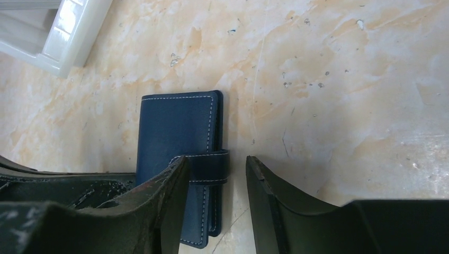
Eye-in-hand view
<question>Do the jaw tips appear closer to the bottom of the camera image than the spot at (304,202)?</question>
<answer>No.</answer>
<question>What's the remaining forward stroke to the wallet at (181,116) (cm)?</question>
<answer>About 3.5 centimetres.</answer>
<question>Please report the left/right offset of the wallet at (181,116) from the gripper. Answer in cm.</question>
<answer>2.8 centimetres to the left.</answer>
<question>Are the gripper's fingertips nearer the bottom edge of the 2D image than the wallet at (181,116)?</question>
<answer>Yes.</answer>
